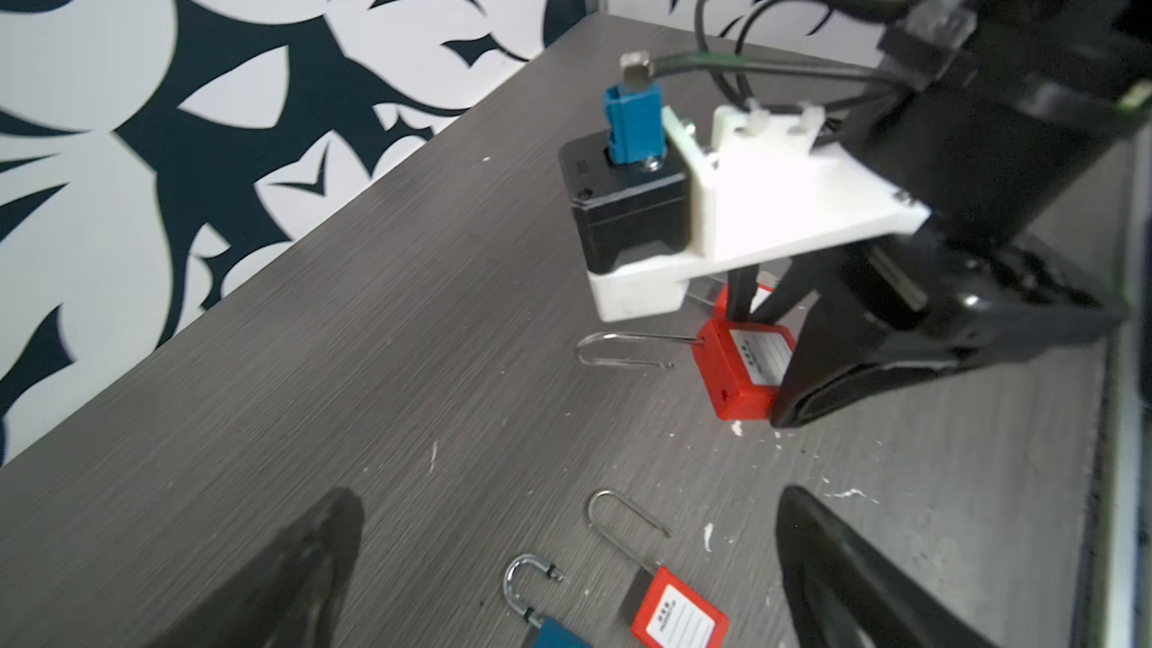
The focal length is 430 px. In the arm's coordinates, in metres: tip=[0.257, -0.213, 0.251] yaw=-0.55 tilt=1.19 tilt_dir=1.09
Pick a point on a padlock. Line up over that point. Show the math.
Padlock: pixel (681, 627)
Spot straight below the gripper: (624, 619)
Error right in the image ≈ 0.034 m
Error up in the image ≈ -0.006 m
Image right, in the arm's axes = (cos(yaw), sin(yaw)) = (cos(-0.55), sin(-0.55)) = (0.853, -0.523)
Image up, in the arm's axes = (-sin(yaw), cos(yaw)) = (0.523, 0.853)
Move = error right × image right + error up × image up = 0.034 × (0.853, -0.523) + (-0.006) × (0.523, 0.853) = (0.026, -0.023) m
New position = tip + move = (0.257, -0.213) + (0.026, -0.023) = (0.283, -0.236) m
Length of the move = √(0.026² + (-0.023)²) = 0.035 m
Already lined up (within 0.02 m)? 0.035 ≥ 0.02, so no
